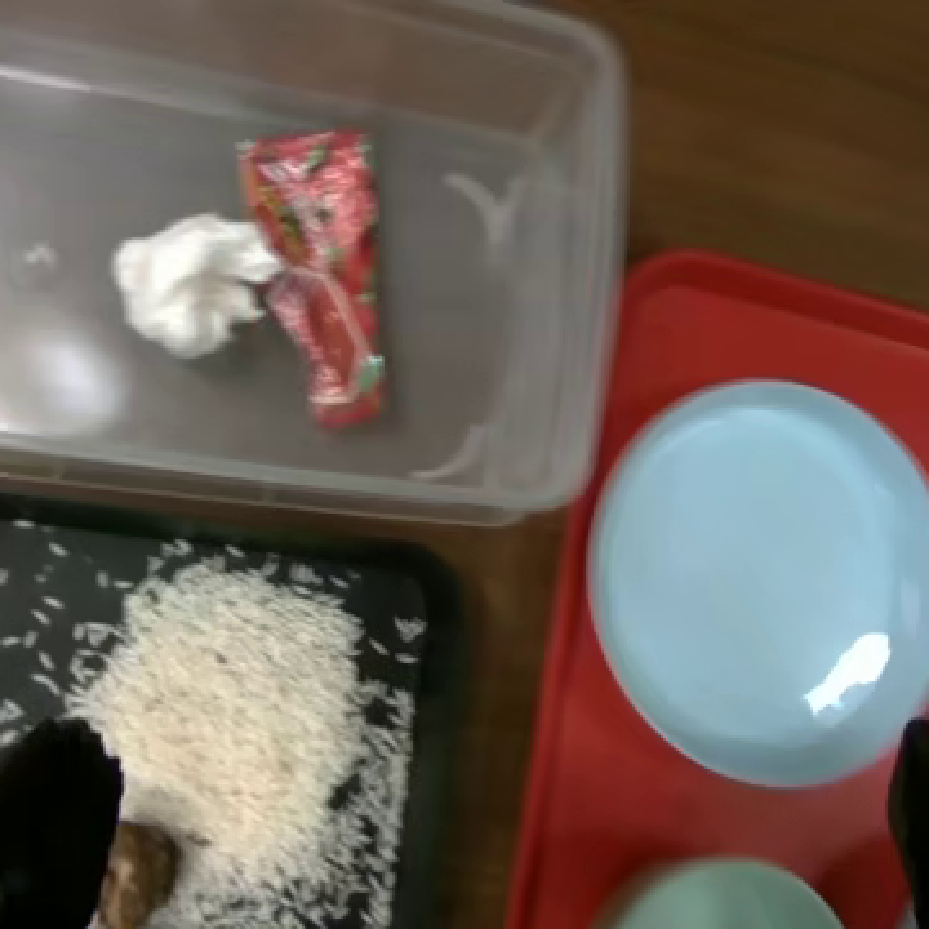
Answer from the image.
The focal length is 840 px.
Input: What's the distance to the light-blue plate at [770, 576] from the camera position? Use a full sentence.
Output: The range from the camera to the light-blue plate at [770, 576] is 40.0 cm.
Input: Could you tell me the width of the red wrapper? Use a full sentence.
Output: In reality, the red wrapper is 4.4 cm wide.
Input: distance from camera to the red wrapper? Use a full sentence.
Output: The distance between the camera and the red wrapper comes out to 36.5 cm.
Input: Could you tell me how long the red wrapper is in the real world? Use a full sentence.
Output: Judging from the image, the red wrapper is about 12.8 cm long.
